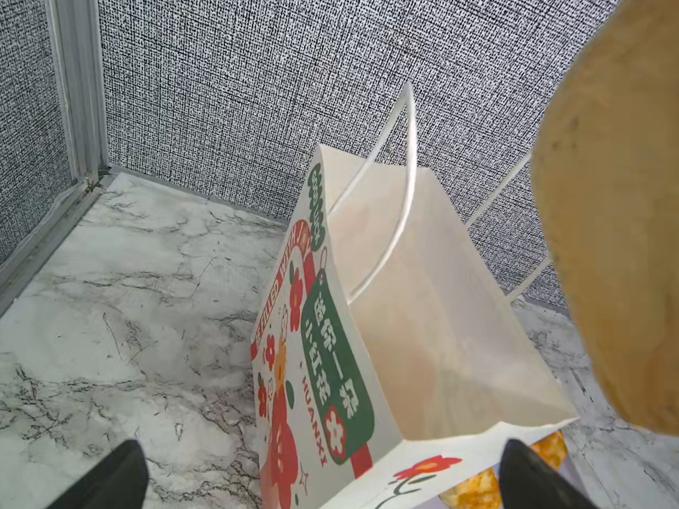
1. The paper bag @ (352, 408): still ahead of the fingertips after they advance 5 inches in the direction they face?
no
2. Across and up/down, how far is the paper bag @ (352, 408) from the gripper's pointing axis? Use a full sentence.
In the gripper frame, pointing the fingers straight at the paper bag @ (352, 408) calls for a shift of 0.7 inches right and 2.3 inches down.
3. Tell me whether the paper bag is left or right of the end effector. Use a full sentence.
Relative to the gripper, the paper bag is on the right.
